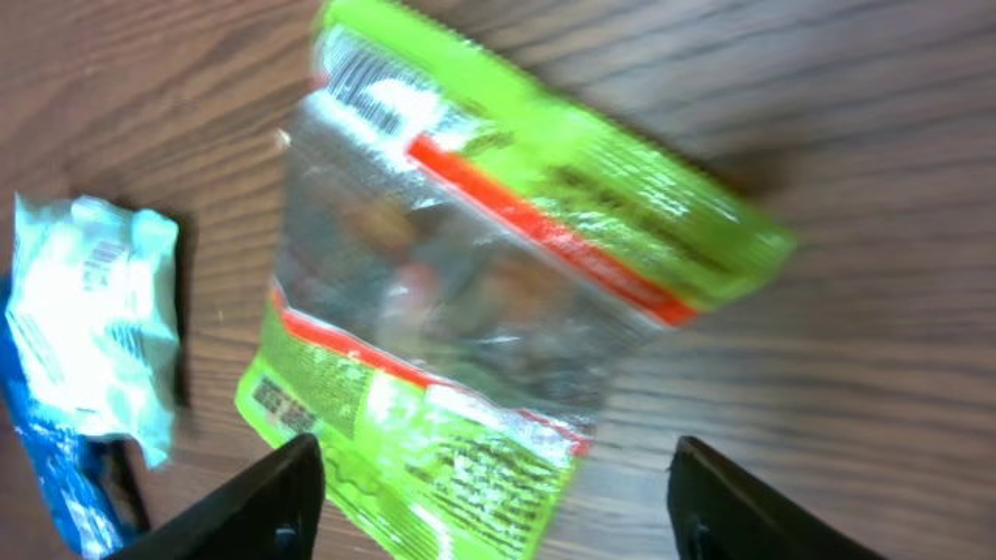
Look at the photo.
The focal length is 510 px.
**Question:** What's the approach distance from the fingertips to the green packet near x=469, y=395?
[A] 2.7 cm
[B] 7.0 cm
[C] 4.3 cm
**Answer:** B

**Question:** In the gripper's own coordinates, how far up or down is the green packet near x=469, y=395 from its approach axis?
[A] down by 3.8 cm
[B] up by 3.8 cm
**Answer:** A

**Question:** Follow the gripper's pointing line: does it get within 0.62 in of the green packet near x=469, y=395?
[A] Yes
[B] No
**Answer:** B

